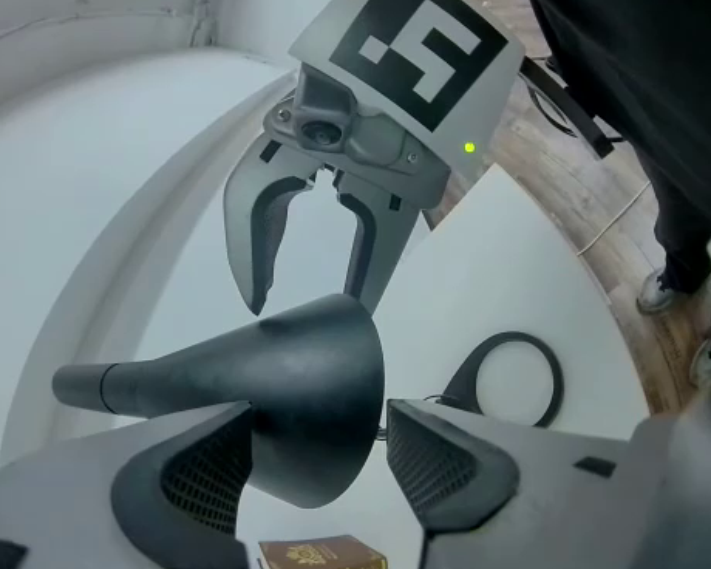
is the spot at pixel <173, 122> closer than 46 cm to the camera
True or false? false
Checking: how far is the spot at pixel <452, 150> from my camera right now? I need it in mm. Around 91 mm.
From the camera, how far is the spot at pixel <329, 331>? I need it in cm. Somewhere near 10.7 cm.
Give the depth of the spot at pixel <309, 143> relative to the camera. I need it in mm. 99 mm, roughly.
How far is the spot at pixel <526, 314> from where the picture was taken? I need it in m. The camera is 0.281 m from the spot at pixel <526, 314>.
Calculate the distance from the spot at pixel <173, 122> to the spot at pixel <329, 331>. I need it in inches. Around 49.8 in, point to point.
